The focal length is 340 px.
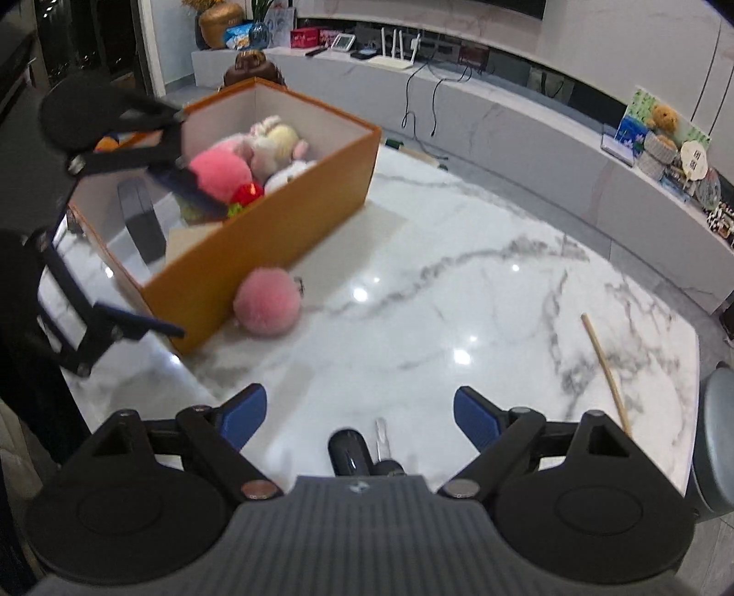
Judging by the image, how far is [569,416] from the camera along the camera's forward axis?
27.2 centimetres

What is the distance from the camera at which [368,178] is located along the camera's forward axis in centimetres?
39.1

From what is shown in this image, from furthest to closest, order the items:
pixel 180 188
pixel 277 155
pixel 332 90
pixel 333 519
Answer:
pixel 332 90, pixel 277 155, pixel 180 188, pixel 333 519

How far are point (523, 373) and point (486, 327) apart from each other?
0.06 m

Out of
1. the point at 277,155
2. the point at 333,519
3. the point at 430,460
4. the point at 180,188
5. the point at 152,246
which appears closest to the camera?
the point at 333,519

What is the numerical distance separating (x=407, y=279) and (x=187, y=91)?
2.58m

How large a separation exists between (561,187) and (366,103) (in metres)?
0.93

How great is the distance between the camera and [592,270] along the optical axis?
15.46 inches

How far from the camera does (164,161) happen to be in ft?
0.47

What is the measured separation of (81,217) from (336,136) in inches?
11.73

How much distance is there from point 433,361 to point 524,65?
1.49m

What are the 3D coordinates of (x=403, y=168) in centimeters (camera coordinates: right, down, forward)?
(6.3, -21.4, 49.9)

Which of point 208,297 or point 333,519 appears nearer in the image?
point 333,519

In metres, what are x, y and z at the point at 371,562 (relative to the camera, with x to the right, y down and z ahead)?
(0.001, 0.036, 0.039)

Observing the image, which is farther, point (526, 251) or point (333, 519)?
point (526, 251)

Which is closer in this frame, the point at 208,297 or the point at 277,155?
the point at 208,297

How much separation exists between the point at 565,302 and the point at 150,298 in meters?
0.42

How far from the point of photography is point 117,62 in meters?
2.09

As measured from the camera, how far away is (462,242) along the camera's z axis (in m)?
0.40

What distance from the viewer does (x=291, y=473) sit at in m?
0.24

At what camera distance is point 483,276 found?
1.221 feet

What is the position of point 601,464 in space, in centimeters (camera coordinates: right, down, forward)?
(5.2, 3.4, 5.5)

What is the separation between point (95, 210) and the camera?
0.30 m
